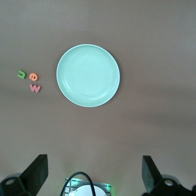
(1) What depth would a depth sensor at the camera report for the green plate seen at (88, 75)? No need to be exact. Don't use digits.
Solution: five hundred twenty-two millimetres
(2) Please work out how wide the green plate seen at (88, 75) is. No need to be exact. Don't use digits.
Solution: one hundred ninety-nine millimetres
